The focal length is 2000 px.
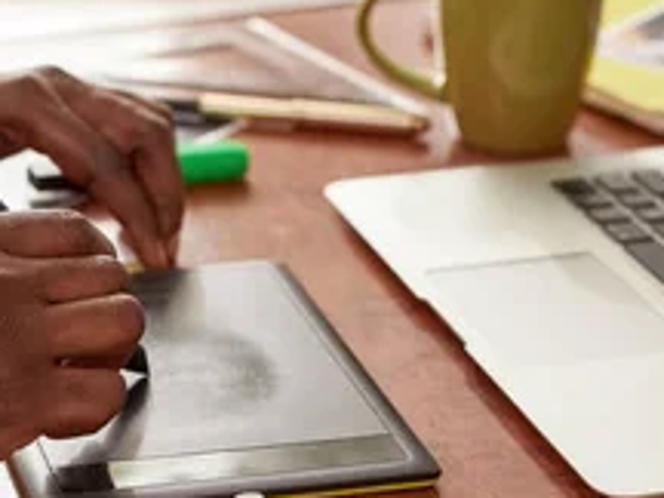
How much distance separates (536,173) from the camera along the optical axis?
1.10 meters

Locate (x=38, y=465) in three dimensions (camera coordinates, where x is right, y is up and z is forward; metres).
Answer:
(-0.12, -0.09, 0.81)

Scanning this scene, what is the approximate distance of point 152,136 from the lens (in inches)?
40.5

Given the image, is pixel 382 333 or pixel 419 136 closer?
pixel 382 333

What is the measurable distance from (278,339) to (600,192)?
0.24 meters

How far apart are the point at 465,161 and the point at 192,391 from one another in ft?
1.07

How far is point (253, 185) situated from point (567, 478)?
33cm

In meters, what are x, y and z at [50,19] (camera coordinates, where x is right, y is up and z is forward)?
(-0.19, 0.16, 1.36)

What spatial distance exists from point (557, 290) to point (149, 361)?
208 mm

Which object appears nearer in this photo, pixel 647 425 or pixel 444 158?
pixel 647 425

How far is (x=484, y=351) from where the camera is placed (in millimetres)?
908

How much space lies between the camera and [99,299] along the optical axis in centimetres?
83

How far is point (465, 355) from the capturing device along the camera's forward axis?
0.92 meters

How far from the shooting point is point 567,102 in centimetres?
113

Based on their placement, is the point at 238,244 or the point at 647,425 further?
the point at 238,244

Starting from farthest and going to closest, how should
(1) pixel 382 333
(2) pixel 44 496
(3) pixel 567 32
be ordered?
(3) pixel 567 32, (1) pixel 382 333, (2) pixel 44 496

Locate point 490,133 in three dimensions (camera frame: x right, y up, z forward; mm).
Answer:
(90, 66, 1138)

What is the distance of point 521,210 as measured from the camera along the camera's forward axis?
1.05 metres

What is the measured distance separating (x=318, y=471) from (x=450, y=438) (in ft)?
0.23

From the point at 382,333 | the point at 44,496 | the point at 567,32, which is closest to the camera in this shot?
the point at 44,496

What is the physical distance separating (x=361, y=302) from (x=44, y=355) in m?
0.21

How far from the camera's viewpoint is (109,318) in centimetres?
82

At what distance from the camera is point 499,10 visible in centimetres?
111
